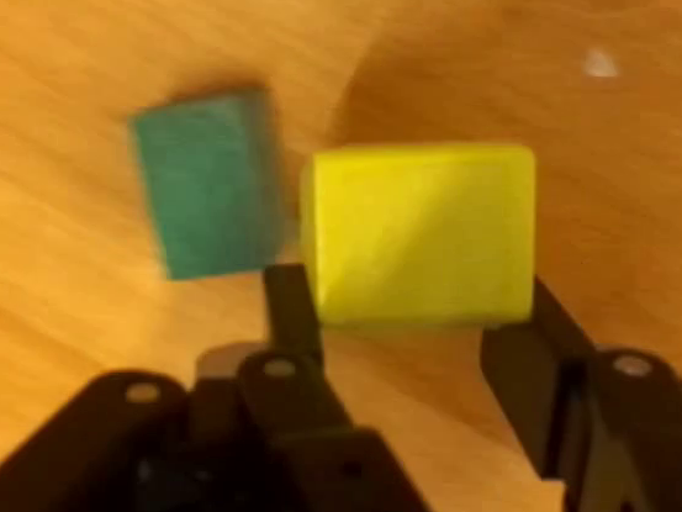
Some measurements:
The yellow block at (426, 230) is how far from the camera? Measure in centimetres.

14.8

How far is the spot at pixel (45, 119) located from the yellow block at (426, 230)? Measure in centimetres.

13.8

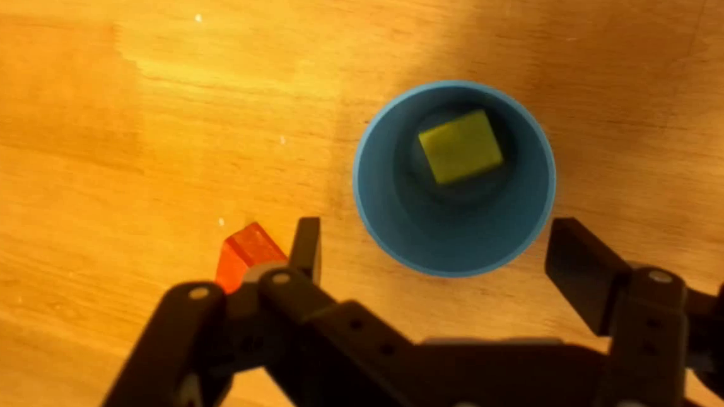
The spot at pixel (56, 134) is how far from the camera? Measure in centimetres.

35.1

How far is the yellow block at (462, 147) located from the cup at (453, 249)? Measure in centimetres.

6.0

